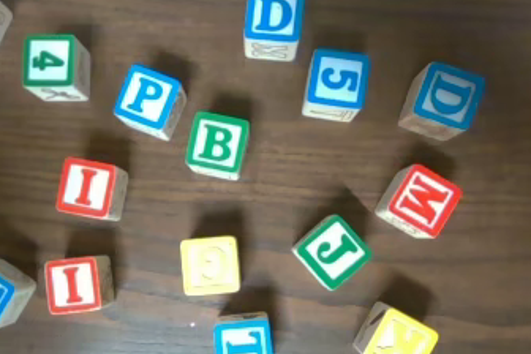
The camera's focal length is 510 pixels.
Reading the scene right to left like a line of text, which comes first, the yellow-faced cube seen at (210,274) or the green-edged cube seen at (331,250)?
the green-edged cube
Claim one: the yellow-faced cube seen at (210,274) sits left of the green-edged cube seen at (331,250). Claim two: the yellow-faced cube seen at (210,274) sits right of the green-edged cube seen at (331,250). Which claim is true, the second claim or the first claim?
the first claim
